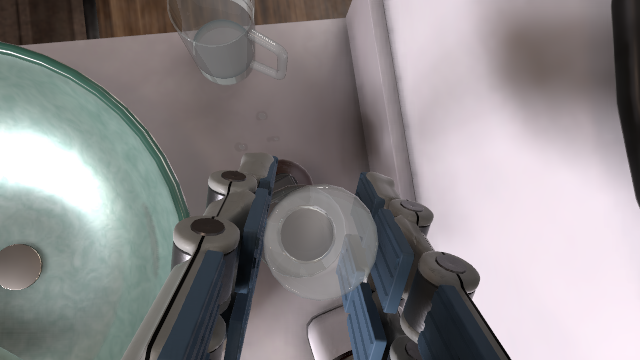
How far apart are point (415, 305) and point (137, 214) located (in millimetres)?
451

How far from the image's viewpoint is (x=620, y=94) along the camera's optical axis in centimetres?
15.9

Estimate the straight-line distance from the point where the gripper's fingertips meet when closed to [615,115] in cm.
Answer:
15.9

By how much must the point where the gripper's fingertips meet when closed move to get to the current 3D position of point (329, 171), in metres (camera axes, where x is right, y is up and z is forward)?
(0.017, 0.034, 0.418)

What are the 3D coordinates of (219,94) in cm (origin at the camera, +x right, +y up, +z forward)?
(-13.8, 11.7, 55.6)

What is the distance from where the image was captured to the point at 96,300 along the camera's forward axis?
1.632ft

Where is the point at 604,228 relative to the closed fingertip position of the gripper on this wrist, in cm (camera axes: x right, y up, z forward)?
(14.9, -0.2, 5.9)

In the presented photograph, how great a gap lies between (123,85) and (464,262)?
551 millimetres

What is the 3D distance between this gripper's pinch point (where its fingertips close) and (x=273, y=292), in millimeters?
418

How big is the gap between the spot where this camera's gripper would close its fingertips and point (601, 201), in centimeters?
15.9

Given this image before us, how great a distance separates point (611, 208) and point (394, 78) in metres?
0.303

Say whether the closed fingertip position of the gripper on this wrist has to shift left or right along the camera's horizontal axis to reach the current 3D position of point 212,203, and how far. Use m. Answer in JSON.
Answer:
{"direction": "left", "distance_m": 0.028}

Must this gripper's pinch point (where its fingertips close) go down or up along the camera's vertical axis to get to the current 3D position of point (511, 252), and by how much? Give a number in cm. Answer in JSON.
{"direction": "down", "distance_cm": 2.9}

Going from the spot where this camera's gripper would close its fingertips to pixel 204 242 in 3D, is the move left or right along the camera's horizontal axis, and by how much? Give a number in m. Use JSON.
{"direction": "left", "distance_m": 0.021}

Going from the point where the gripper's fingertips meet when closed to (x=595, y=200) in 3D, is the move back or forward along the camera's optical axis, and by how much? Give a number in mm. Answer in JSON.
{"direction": "forward", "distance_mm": 62}

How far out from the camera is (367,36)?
495 mm

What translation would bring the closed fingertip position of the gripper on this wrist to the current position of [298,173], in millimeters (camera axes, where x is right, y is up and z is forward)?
(-19, 29, 282)

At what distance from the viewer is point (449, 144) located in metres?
0.362

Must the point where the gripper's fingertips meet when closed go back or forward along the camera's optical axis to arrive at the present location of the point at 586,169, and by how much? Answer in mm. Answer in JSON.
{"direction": "forward", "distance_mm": 65}

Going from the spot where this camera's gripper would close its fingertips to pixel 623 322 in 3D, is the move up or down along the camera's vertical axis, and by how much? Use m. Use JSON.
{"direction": "down", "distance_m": 0.049}
